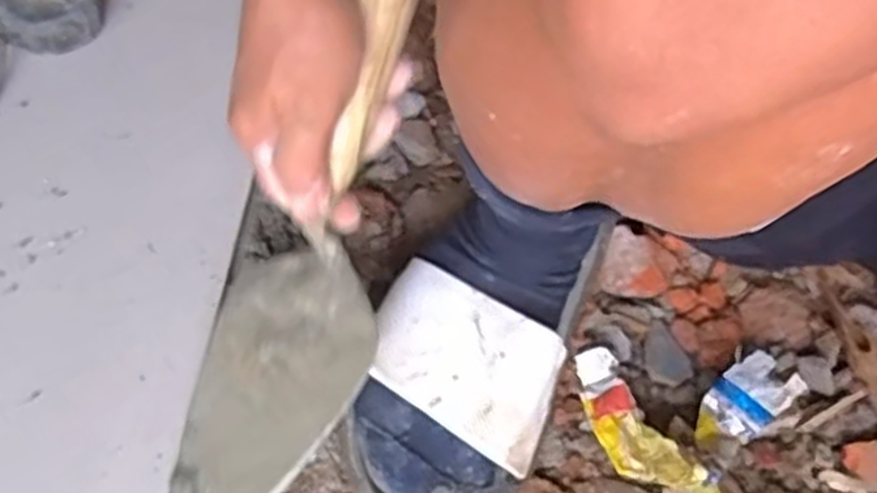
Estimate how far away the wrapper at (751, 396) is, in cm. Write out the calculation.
Opposite edges: (698, 440), (776, 362)
Physical span: about 6.3 cm
Span in pixels = sqrt((776 - 698)^2 + (440 - 362)^2) = 110 px
Focal length: about 870 px
Depth = focal length * physical span / span in pixels = 870 * 6.3 / 110 = 49.8 cm
